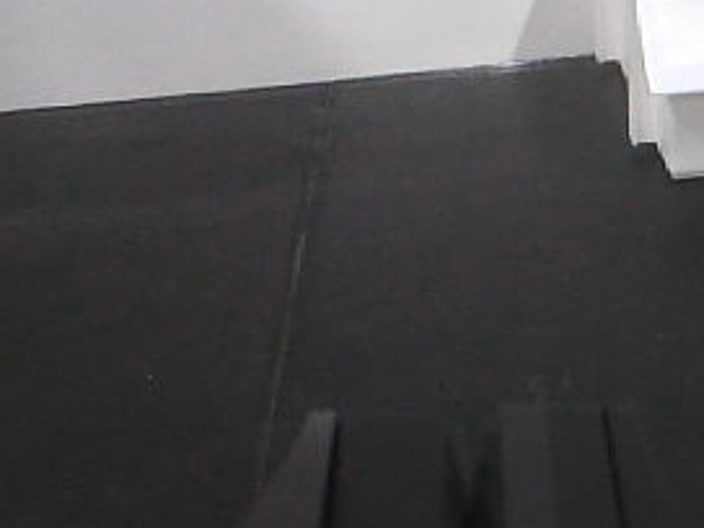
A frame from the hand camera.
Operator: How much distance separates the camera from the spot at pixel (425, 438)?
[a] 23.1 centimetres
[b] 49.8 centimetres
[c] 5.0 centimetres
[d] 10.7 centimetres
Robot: d
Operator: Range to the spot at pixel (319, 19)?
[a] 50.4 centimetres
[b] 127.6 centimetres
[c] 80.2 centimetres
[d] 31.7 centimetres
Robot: c
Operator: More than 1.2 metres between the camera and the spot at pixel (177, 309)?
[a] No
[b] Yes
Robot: a
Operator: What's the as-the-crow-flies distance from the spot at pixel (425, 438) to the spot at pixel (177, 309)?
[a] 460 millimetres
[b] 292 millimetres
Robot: a
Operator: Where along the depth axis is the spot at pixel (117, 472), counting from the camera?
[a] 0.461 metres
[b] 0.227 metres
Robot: a
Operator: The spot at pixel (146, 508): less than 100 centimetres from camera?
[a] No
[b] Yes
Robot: b
